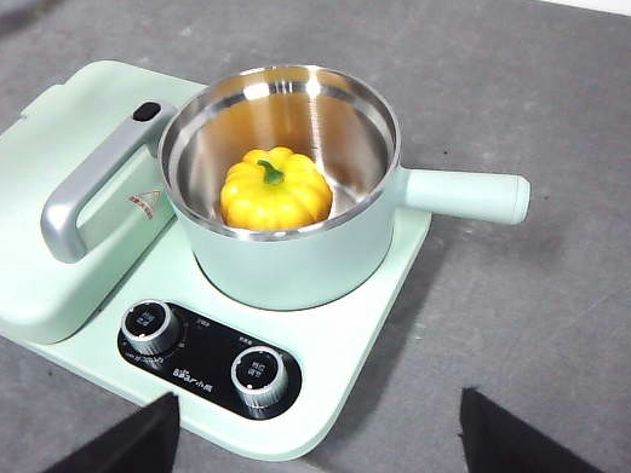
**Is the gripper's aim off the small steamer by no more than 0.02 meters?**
No

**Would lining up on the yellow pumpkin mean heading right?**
No

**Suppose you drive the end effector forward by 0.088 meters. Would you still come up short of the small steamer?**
Yes

